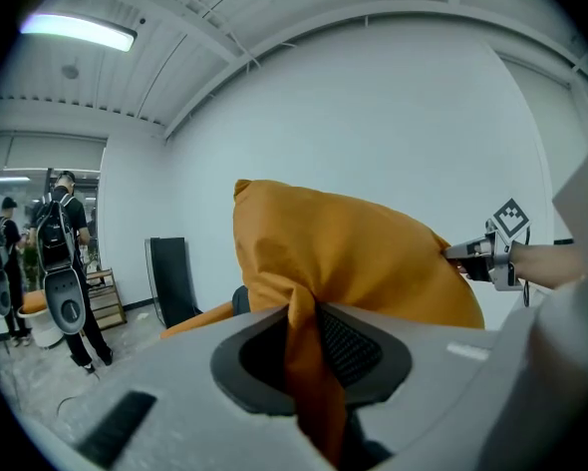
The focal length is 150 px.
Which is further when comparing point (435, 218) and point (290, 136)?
point (290, 136)

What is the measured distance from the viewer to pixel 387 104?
54.6cm

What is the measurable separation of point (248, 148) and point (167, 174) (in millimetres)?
1540

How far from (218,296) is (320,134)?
1.65m

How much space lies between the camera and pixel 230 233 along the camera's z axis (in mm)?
1188

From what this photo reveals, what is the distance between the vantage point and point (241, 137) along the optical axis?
106.0 cm

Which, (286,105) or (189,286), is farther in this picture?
(189,286)

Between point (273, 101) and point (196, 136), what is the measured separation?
3.488ft

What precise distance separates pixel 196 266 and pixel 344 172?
5.580 ft

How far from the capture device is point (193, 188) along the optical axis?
141.5cm

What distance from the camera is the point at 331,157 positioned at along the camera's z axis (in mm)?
743

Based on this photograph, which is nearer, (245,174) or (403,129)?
(403,129)

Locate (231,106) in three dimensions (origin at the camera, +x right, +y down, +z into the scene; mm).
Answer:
(-603, -1223, 1111)

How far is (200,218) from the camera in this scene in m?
1.40

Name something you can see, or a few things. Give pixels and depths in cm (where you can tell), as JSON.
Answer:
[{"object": "black panel", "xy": [172, 279], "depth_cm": 137.6}, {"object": "orange cushion", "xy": [347, 259]}]

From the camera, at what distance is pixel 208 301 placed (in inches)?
58.49

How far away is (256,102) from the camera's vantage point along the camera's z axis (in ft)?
3.21

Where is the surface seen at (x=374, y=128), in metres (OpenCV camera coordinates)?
(0.401, -0.543, 0.605)
